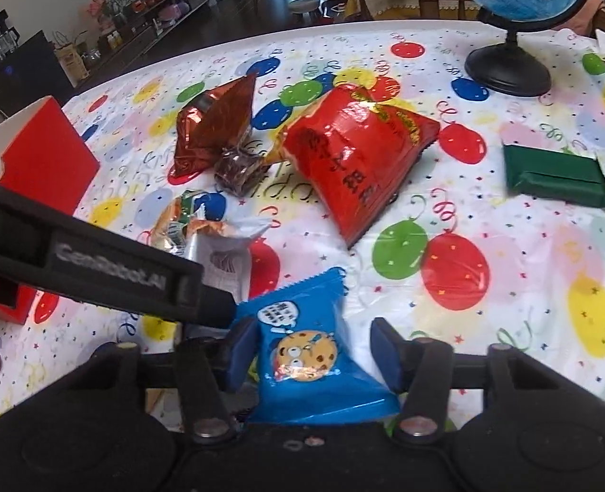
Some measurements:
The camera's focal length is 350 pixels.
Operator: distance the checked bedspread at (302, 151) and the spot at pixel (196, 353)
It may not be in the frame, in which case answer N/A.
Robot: N/A
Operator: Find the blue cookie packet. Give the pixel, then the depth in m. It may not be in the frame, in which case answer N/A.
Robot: (304, 347), 0.133 m
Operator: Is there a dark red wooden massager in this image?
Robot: no
